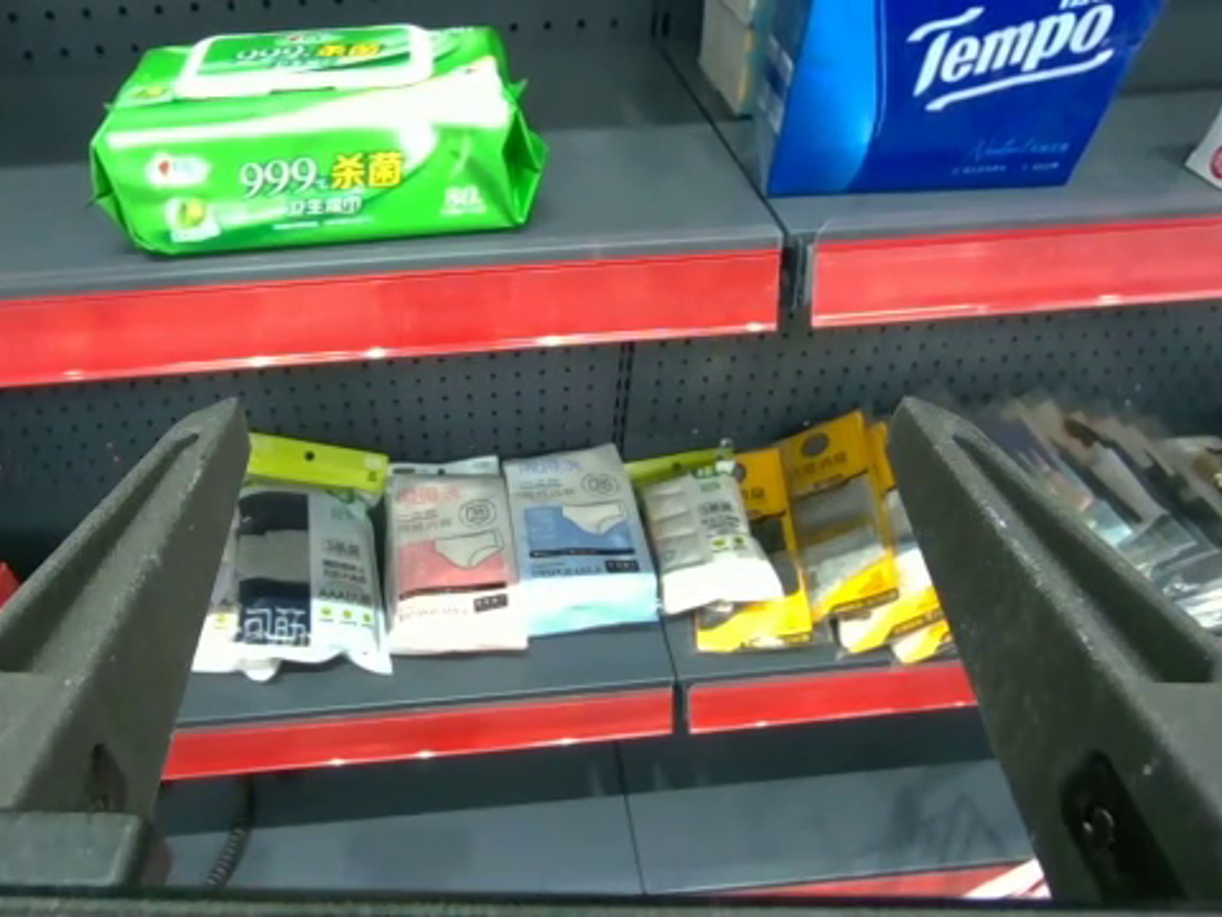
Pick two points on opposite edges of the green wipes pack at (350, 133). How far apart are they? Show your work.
Real size ~ 18.6 cm
Opposite edges: (94, 153), (523, 120)
Size in pixels = sqrt((523 - 94)**2 + (153 - 120)**2) = 430 px
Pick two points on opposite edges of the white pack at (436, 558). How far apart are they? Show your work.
Real size ~ 11.0 cm
Opposite edges: (391, 562), (513, 552)
Size in pixels = sqrt((513 - 391)**2 + (562 - 552)**2) = 122 px
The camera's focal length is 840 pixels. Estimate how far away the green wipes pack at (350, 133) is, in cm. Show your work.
Depth = focal length * real size / size in pixels = 840 * 18.6 / 430 = 36.3 cm
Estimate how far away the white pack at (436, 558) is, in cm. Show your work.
Depth = focal length * real size / size in pixels = 840 * 11.0 / 122 = 75.7 cm
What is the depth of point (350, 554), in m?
0.759
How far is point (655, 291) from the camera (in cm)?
39.3
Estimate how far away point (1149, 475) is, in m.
0.857
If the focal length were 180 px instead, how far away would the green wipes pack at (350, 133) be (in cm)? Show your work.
Depth = focal length * real size / size in pixels = 180 * 18.6 / 430 = 7.8 cm
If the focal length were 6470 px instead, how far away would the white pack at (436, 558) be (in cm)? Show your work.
Depth = focal length * real size / size in pixels = 6470 * 11.0 / 122 = 583.4 cm
